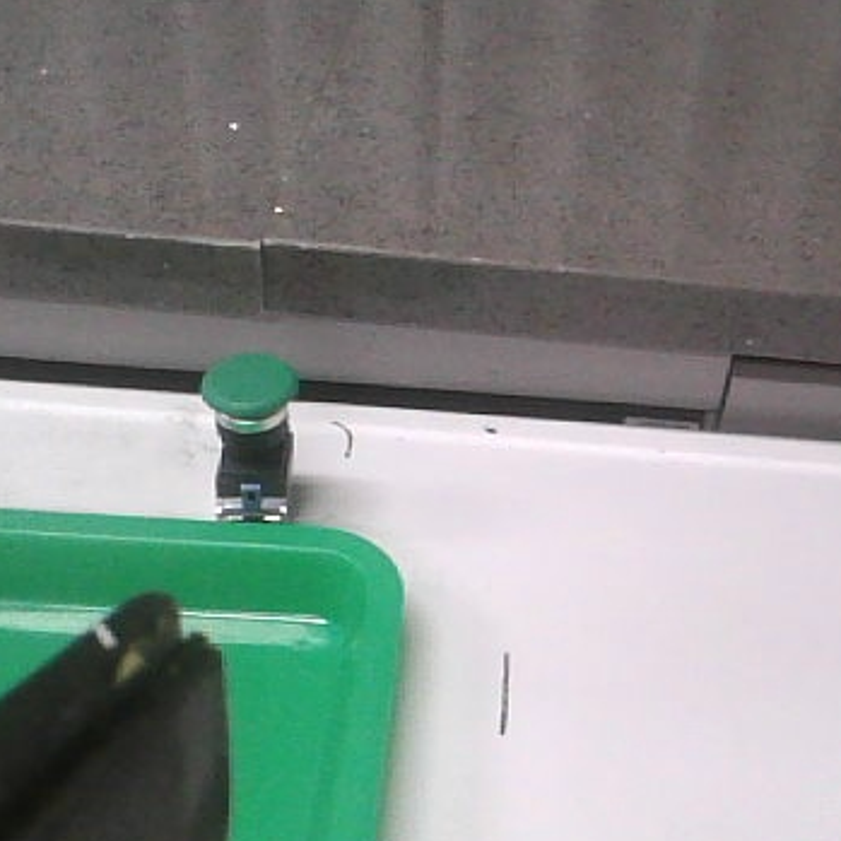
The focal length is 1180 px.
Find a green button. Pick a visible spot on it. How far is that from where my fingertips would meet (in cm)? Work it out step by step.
Where the fingertips would meet: at (591, 671), depth ≈ 11.7 cm
Green button: at (249, 386), depth ≈ 48.4 cm
Ahead = object depth - fingertip depth = 48.4 - 11.7 = 36.7 cm
Right of the fingertips ≈ -13.0 cm
Down from the fingertips ≈ -1.5 cm
Total distance = √(ahead² + right² + down²) = √(36.7² + (-13.0)² + (-1.5)²) = 39.0 cm
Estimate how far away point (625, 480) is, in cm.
57.1
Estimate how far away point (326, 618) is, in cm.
47.9
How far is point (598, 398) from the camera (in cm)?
60.5
